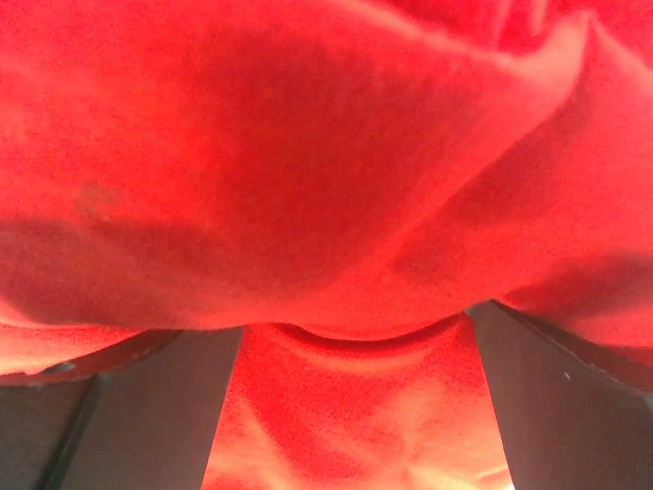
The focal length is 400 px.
The camera sees the spot at (x=167, y=345) at a depth of 10.5 centimetres.
A straight line from the spot at (x=345, y=156) to the spot at (x=154, y=330) would be 7.6 centimetres long.
The z-distance from the camera to the spot at (x=618, y=399) is 7.9 centimetres.
The distance of the spot at (x=20, y=413) from the spot at (x=141, y=134) is about 6.0 centimetres.
Relative to the camera, the spot at (x=141, y=134) sits at a depth of 9.0 centimetres.
From the viewpoint of this photo, the spot at (x=345, y=156) is 9.4 centimetres away.
Of the spot at (x=552, y=161) and the spot at (x=20, y=413), the more remote from the camera is the spot at (x=552, y=161).
Judging by eye, the spot at (x=154, y=330) is 11.8 centimetres from the camera.
